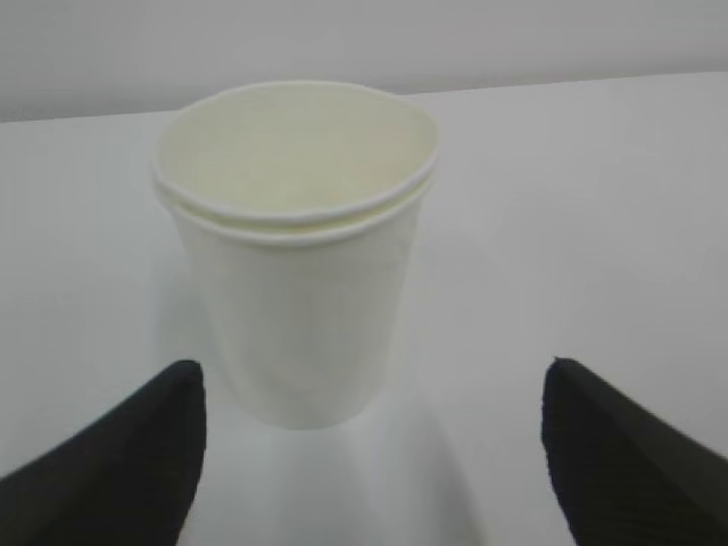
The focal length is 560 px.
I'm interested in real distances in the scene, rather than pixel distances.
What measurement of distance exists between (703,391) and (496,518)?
0.09m

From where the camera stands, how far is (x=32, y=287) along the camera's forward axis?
217mm

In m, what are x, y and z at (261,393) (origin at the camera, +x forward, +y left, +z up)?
(0.165, 0.030, -0.041)

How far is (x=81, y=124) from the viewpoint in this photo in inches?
13.08

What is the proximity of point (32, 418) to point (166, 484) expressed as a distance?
9.6cm

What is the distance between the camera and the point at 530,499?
157mm

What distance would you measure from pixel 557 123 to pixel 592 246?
0.436 feet

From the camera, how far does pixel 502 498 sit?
15.7 cm

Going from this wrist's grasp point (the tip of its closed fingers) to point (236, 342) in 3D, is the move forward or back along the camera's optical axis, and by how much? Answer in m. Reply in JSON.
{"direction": "forward", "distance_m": 0.034}

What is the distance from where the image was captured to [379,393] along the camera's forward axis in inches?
7.25

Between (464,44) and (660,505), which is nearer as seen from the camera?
(660,505)

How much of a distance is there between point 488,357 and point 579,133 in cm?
20.6

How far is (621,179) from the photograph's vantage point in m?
0.30

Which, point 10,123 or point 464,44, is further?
point 464,44

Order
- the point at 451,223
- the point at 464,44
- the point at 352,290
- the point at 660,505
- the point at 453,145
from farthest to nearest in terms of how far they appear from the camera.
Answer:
1. the point at 464,44
2. the point at 453,145
3. the point at 451,223
4. the point at 352,290
5. the point at 660,505

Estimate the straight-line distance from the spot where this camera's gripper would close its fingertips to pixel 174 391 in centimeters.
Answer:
4.2

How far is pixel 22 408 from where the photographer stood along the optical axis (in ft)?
0.57

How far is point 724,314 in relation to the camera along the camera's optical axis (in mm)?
220

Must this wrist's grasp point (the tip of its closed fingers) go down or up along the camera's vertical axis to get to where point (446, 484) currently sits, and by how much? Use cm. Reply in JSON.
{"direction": "down", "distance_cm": 3.0}

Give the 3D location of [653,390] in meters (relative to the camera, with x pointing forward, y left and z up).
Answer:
(0.188, -0.097, -0.045)

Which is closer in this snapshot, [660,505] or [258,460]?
[660,505]

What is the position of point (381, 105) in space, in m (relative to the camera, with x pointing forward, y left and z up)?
(0.164, -0.005, 0.044)

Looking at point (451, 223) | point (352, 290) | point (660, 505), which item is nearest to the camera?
point (660, 505)

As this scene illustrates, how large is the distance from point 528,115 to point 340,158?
0.766ft

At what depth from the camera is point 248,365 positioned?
0.518 ft

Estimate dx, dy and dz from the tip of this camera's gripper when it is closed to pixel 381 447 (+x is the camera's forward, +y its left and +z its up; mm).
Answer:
(48, -3, -22)

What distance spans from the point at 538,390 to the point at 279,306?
0.10m
